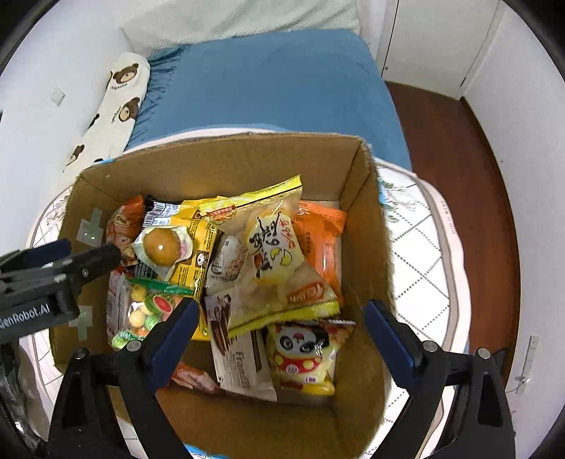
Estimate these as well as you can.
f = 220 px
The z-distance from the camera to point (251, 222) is 6.3 inches.
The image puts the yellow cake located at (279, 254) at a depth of 5.7 inches.
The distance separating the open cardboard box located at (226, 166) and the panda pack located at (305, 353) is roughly 6.9 inches.
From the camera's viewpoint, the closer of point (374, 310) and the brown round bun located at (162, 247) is point (374, 310).
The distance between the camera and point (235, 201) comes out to 6.8 inches.
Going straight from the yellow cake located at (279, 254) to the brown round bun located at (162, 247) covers 4.8 inches.
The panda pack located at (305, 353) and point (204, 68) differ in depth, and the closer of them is the panda pack located at (305, 353).
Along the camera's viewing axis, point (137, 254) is 7.8 inches out.
